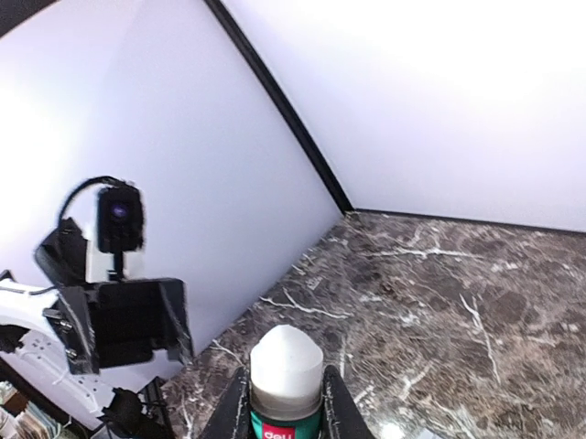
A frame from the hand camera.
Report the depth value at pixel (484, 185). 499mm
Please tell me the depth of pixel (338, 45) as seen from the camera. 551mm
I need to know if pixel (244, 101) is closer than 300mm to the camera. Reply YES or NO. NO
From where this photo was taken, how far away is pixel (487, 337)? 352mm
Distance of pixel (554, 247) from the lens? 377mm
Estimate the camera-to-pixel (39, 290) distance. 329mm
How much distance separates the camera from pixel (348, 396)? 73mm
